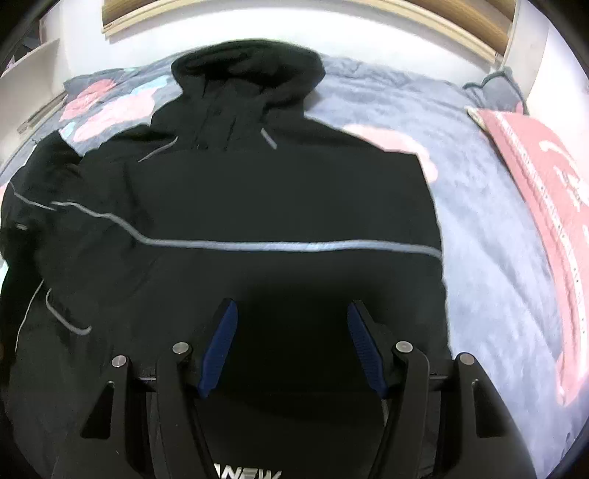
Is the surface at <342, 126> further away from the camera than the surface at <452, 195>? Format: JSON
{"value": true}
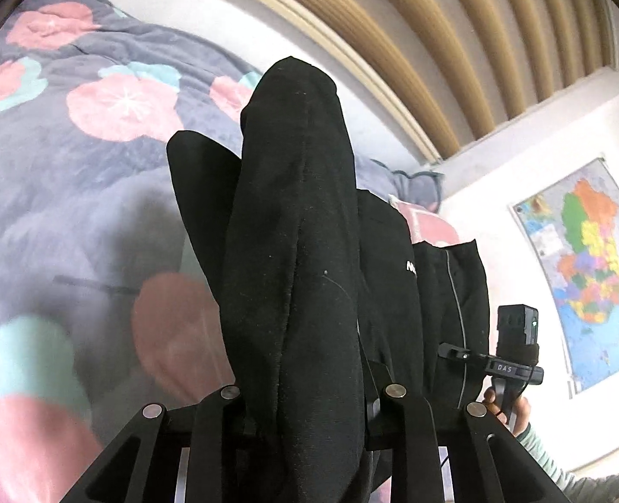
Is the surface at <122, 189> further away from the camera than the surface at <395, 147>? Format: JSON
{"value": false}
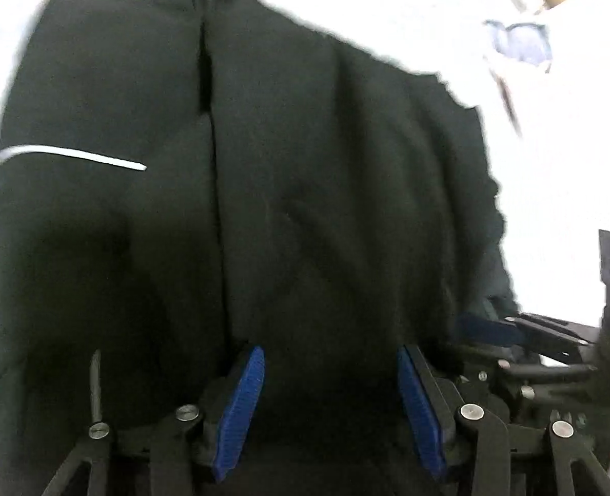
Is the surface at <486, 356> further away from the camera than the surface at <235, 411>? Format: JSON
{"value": true}
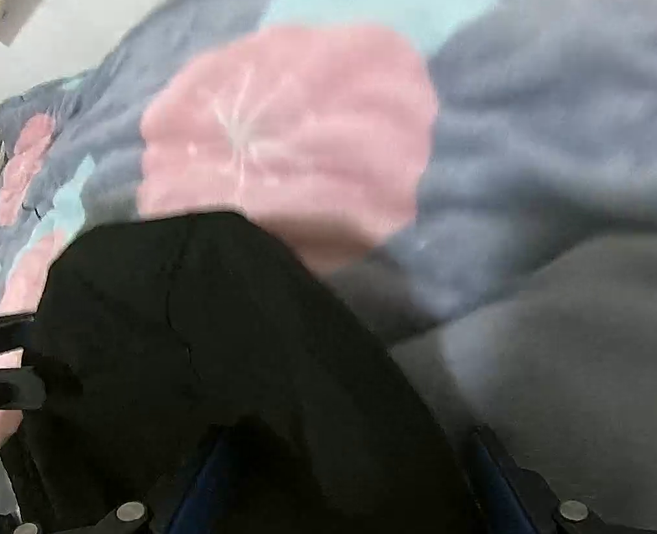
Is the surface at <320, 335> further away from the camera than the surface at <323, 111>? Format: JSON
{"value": false}
